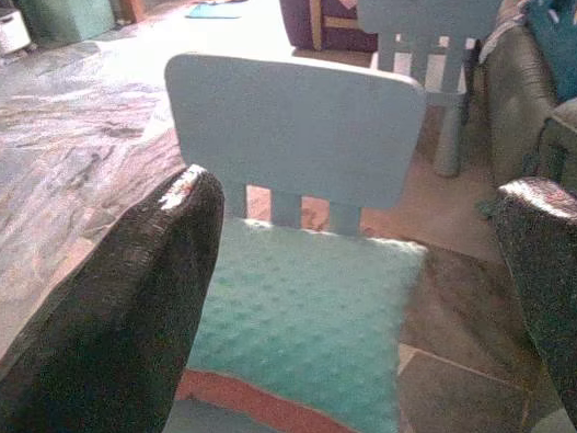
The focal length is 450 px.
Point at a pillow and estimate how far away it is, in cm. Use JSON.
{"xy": [303, 320], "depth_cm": 48.6}
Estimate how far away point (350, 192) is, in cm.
63.4
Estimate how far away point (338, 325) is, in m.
0.487
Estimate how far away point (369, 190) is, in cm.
62.4
